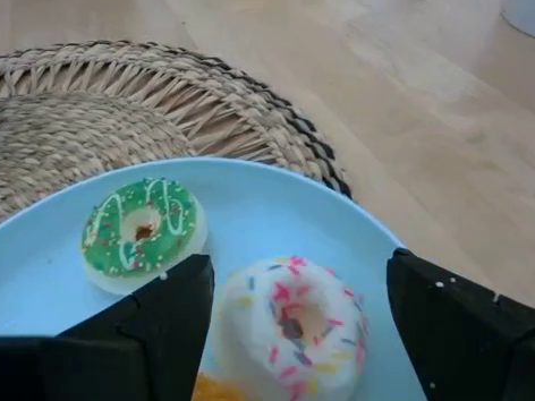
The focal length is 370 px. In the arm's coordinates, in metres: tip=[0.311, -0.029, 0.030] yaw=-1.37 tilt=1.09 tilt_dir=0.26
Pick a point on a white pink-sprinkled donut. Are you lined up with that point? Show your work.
White pink-sprinkled donut: pixel (295, 317)
Where the gripper would land, going straight down: (303, 275)
Offset right in the image ≈ -0.004 m
Offset up in the image ≈ -0.013 m
Image right, in the arm's axes = (cos(yaw), sin(yaw)) = (cos(-1.37), sin(-1.37)) = (0.199, -0.980)
Image up, in the arm's axes = (-sin(yaw), cos(yaw)) = (0.980, 0.199)
Move = offset right × image right + offset up × image up = -0.004 × (0.199, -0.980) + (-0.013) × (0.980, 0.199) = (-0.014, 0.001) m
New position = tip + move = (0.311, -0.029) + (-0.014, 0.001) = (0.297, -0.028) m
Distance to move = √((-0.014)² + 0.001²) = 0.014 m
Lined up (within 0.02 m)? 0.014 < 0.02, so yes
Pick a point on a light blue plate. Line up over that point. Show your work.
Light blue plate: pixel (25, 295)
Where the gripper would land, going straight down: (303, 275)
Offset right in the image ≈ -0.107 m
Offset up in the image ≈ 0.007 m (measured in the arm's xy plane; from this camera angle, the point appears below the landing spot)
Image right, in the arm's axes = (cos(yaw), sin(yaw)) = (cos(-1.37), sin(-1.37)) = (0.199, -0.980)
Image up, in the arm's axes = (-sin(yaw), cos(yaw)) = (0.980, 0.199)
Move = offset right × image right + offset up × image up = -0.107 × (0.199, -0.980) + 0.007 × (0.980, 0.199) = (-0.014, 0.106) m
New position = tip + move = (0.311, -0.029) + (-0.014, 0.106) = (0.297, 0.077) m
Distance to move = √((-0.014)² + 0.106²) = 0.107 m
Lined up already (within 0.02 m)? 0.107 ≥ 0.02, so no
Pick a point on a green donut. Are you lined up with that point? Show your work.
Green donut: pixel (142, 225)
Where the gripper would land, going straight down: (303, 275)
Offset right in the image ≈ -0.059 m
Offset up in the image ≈ 0.027 m
Image right, in the arm's axes = (cos(yaw), sin(yaw)) = (cos(-1.37), sin(-1.37)) = (0.199, -0.980)
Image up, in the arm's axes = (-sin(yaw), cos(yaw)) = (0.980, 0.199)
Move = offset right × image right + offset up × image up = -0.059 × (0.199, -0.980) + 0.027 × (0.980, 0.199) = (0.015, 0.063) m
New position = tip + move = (0.311, -0.029) + (0.015, 0.063) = (0.326, 0.034) m
Distance to move = √(0.015² + 0.063²) = 0.065 m
Lined up (within 0.02 m)? 0.065 ≥ 0.02, so no
